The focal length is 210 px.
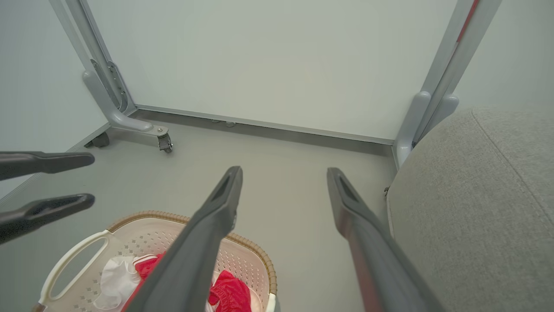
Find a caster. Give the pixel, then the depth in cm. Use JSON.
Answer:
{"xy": [164, 141], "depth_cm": 68.4}

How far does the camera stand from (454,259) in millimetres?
208

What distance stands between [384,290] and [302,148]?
2.227ft

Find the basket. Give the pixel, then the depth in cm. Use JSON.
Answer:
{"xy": [143, 216], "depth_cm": 35.8}

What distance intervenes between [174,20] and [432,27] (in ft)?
2.102

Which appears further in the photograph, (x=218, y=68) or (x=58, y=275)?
(x=218, y=68)

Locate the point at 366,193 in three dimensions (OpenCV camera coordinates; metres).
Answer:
(0.247, 0.104, 0.583)

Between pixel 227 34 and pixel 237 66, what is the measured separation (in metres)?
0.085

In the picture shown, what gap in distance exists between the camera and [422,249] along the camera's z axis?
0.870 ft

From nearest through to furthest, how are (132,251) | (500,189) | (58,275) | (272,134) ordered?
(500,189), (58,275), (132,251), (272,134)

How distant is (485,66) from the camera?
1.515ft

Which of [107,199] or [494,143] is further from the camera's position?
[107,199]

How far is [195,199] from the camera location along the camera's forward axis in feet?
1.876

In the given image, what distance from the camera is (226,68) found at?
2.049 feet

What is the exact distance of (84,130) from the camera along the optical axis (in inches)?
24.55

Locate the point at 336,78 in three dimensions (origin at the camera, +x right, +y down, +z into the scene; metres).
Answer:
(0.160, -0.208, 0.567)

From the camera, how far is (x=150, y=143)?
757 mm

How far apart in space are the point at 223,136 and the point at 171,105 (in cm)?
22.1

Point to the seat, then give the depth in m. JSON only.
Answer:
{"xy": [476, 195], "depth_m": 0.214}

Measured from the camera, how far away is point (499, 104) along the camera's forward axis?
28.3 cm
